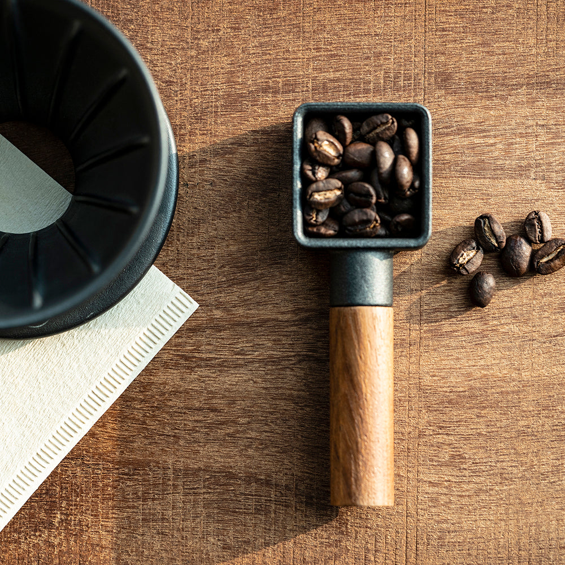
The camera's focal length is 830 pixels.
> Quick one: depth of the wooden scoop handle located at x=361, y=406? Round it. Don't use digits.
nine inches
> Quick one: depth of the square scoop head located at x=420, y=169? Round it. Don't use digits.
nine inches
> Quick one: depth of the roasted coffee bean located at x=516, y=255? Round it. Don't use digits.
nine inches
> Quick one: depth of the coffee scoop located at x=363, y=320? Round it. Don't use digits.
nine inches
